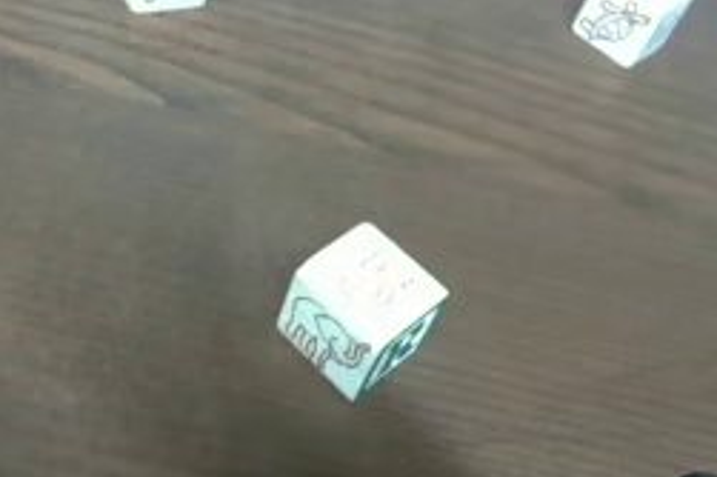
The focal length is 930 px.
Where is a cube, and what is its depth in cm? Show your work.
Pixel: (361, 309)
Endpoints: (310, 357), (409, 258)
Apparent size = √((409 − 310)² + (357 − 258)²) = 140 px
Actual size ≈ 3.7 cm
Depth = focal length × actual size / apparent size = 930 × 3.7 / 140 = 24.6 cm
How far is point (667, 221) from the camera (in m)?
0.32
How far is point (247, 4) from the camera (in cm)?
35.8
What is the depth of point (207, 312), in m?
0.26
